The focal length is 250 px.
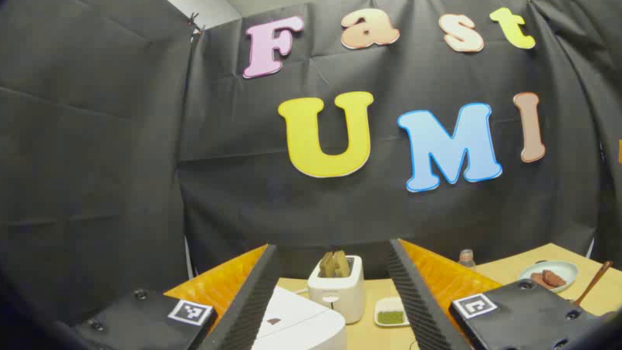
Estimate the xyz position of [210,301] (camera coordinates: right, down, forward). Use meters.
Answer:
(-0.043, 0.062, 0.085)

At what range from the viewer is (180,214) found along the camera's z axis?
1056mm

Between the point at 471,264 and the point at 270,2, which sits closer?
the point at 471,264

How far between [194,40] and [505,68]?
1622 mm

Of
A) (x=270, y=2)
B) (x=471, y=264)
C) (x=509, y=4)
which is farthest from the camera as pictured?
(x=270, y=2)

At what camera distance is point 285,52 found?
979mm

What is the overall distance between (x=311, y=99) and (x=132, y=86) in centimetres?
78.2

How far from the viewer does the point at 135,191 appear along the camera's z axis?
82.0 cm

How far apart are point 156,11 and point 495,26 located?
168.1cm

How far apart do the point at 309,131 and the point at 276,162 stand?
18.7cm

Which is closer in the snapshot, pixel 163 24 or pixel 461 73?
pixel 461 73

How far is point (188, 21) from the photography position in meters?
1.056

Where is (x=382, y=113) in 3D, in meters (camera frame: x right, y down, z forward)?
(0.259, -0.247, 0.839)

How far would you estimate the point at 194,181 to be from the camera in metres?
1.047

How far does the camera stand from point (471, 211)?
71.9 cm

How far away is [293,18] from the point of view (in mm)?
985

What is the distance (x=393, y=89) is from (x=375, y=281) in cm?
82.1

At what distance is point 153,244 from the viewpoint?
0.865 meters

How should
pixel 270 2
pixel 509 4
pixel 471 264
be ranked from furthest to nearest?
1. pixel 270 2
2. pixel 509 4
3. pixel 471 264

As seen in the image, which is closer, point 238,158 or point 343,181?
point 343,181

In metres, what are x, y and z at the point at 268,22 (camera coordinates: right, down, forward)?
(-0.244, -0.884, 1.034)

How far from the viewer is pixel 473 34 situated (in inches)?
28.55

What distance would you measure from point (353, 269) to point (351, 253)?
0.647 feet
